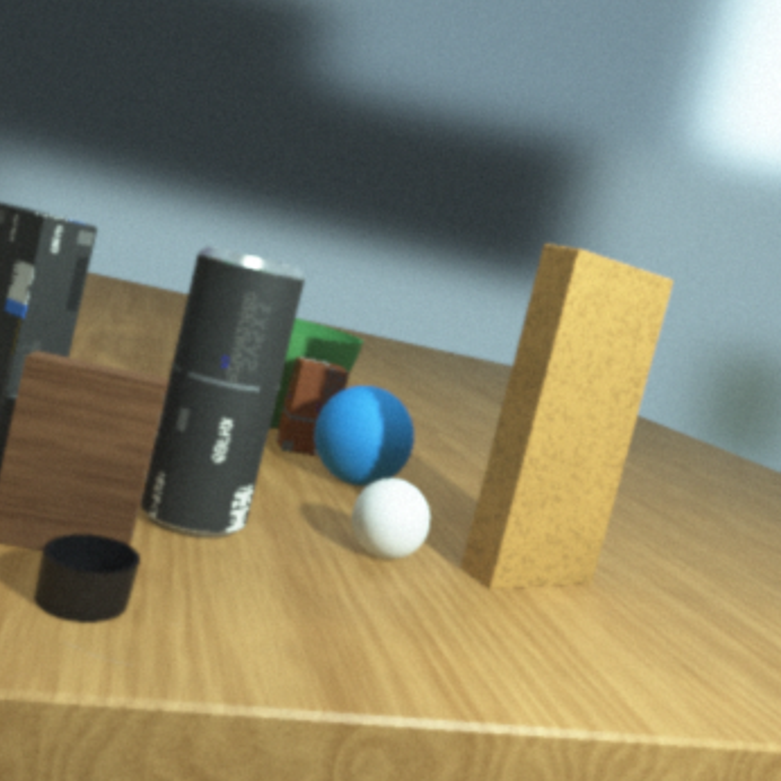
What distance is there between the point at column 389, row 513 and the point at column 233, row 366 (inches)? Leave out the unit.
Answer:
4.2
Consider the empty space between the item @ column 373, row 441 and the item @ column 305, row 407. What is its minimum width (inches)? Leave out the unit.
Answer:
0.8
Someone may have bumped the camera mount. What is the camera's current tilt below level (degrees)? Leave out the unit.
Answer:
8
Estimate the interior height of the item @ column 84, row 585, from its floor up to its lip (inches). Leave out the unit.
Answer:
0.5
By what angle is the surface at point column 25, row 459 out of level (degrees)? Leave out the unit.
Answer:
90
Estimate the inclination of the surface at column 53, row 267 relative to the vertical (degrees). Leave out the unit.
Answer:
0
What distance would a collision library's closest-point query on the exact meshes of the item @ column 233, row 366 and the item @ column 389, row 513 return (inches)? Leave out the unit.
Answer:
2.0
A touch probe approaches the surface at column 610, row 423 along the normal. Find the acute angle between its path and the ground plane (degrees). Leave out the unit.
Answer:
0
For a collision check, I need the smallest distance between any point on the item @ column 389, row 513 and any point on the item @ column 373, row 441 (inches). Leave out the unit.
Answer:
2.7
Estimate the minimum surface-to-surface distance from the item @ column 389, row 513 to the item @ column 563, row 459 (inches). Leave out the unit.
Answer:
0.9
